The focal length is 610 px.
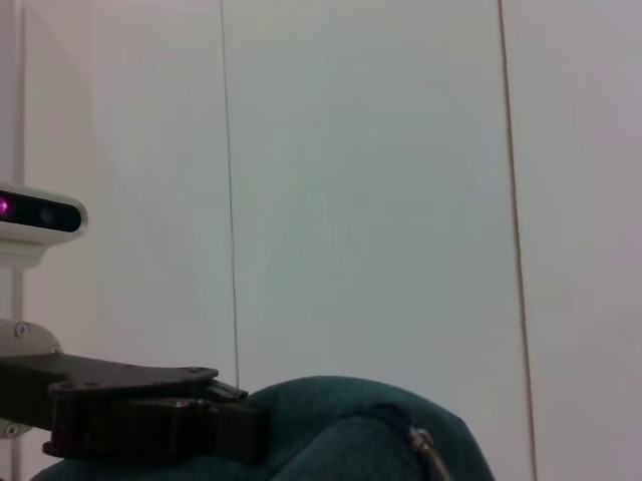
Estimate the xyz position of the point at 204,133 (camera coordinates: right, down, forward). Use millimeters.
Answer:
(-159, -142, 784)

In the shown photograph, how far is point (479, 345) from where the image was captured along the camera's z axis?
51.3cm

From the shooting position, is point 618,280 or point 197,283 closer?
point 618,280

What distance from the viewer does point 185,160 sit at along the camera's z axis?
816mm

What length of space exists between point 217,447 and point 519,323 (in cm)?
33.4

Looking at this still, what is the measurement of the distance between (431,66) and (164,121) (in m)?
0.447

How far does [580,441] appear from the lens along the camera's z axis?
0.458 m

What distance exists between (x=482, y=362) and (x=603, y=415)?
0.327 feet

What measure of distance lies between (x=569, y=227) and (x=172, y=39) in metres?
0.603

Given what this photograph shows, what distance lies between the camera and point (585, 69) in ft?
1.483

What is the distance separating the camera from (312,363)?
65.0 centimetres

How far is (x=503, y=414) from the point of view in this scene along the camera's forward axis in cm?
49.9

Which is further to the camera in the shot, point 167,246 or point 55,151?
point 55,151

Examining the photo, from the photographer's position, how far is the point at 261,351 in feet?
2.324

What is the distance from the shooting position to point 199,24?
788 millimetres

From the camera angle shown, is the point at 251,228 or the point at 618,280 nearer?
the point at 618,280

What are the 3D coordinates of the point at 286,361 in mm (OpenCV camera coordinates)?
(-46, 132, 678)

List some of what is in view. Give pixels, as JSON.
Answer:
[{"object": "bag", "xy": [331, 432]}]
